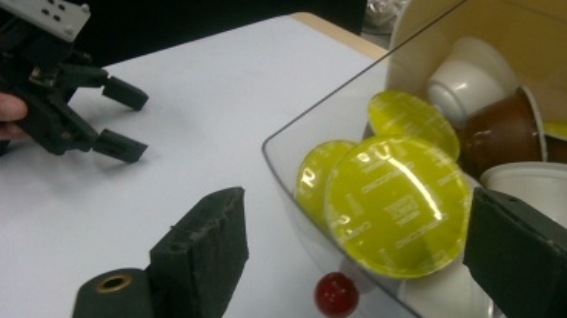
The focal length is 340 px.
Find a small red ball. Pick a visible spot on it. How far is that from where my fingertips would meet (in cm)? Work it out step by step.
Where the fingertips would meet: pixel (351, 203), depth ≈ 11.2 cm
Small red ball: pixel (337, 295), depth ≈ 12.2 cm
Forward = object depth − fingertip depth = 12.2 − 11.2 = 1.0 cm
Right of the fingertips ≈ -0.4 cm
Down from the fingertips ≈ 3.4 cm
Straight-line distance = √(forward² + right² + down²) = √(1.0² + (-0.4)² + 3.4²) = 3.6 cm
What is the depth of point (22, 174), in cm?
30.7
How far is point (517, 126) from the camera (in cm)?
15.3
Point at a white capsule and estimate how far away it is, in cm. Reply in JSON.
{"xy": [469, 77], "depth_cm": 18.2}
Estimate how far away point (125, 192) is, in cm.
30.0
